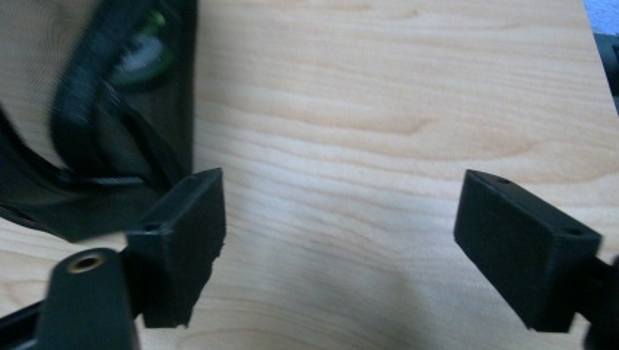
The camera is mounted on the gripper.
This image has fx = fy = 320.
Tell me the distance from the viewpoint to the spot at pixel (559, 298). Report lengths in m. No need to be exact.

Roughly 0.07 metres.

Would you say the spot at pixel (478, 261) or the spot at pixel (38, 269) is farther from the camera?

The spot at pixel (38, 269).

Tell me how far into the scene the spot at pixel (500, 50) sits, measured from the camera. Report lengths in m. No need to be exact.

Roughly 0.19 metres.

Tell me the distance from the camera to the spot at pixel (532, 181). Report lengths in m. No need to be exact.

Roughly 0.14 metres.

